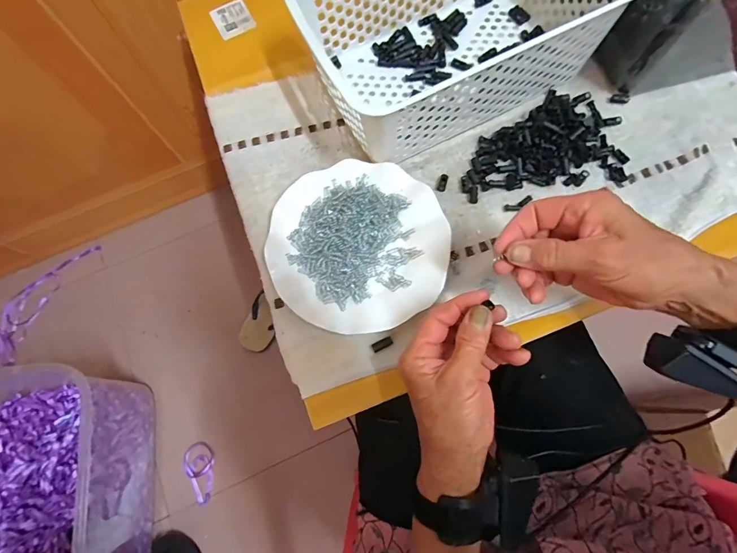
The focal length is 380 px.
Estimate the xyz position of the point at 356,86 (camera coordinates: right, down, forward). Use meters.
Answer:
(-0.015, -0.233, 0.465)

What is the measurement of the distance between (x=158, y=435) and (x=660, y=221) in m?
0.957

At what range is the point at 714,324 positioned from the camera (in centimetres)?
26.4

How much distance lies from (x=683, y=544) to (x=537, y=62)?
464mm

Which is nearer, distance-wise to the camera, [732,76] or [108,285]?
[732,76]

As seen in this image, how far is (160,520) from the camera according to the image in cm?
76.6

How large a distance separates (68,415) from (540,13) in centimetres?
103.6

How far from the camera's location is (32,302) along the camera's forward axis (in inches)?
35.52

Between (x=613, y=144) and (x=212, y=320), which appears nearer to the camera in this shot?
(x=613, y=144)

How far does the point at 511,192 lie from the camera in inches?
16.38

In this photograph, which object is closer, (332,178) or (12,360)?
(332,178)

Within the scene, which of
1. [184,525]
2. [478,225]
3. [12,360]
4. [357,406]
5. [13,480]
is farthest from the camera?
[12,360]

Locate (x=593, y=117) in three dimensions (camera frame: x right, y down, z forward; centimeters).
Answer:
(25.7, -18.2, 43.4)

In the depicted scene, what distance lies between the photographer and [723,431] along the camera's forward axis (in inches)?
23.01

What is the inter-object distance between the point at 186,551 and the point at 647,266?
0.910m

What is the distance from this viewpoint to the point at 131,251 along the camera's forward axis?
91.3 centimetres

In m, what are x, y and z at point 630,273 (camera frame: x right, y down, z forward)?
(0.170, -0.002, 0.246)

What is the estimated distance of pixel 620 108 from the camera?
0.436 m

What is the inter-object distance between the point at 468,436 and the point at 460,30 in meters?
0.477

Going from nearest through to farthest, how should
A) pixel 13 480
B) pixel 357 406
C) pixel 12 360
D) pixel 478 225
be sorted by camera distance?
pixel 357 406 < pixel 478 225 < pixel 13 480 < pixel 12 360

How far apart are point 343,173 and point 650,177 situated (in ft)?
1.106

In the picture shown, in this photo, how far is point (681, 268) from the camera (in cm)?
24.6

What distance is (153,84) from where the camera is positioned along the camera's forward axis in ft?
2.179
